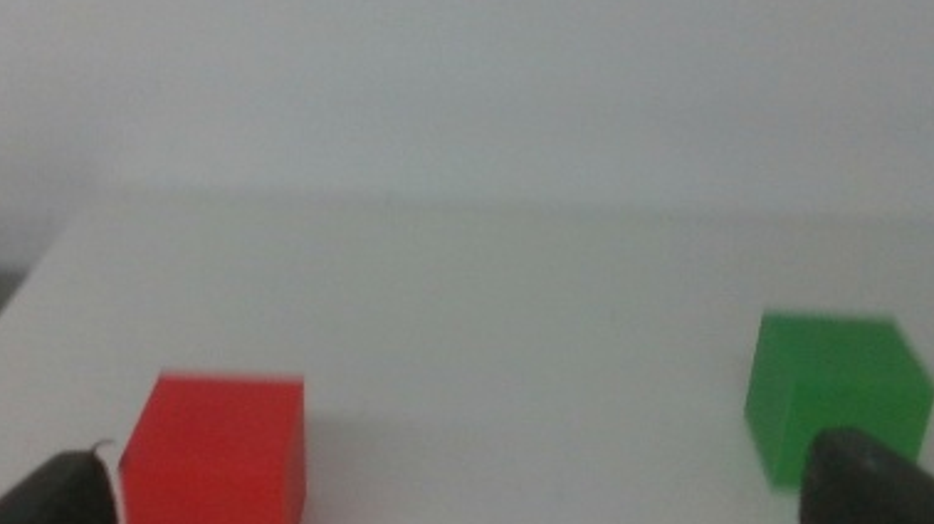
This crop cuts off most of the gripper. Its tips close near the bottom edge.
the red cube @ (213, 478) sideways correction = left by 68 mm
lateral gap from the fingertips to the green cube @ (836, 396) = right by 144 mm
fingers to the green cube @ (836, 396) forward along the tool axis = 250 mm
the red cube @ (213, 478) forward separation from fingertips along the tool axis = 190 mm
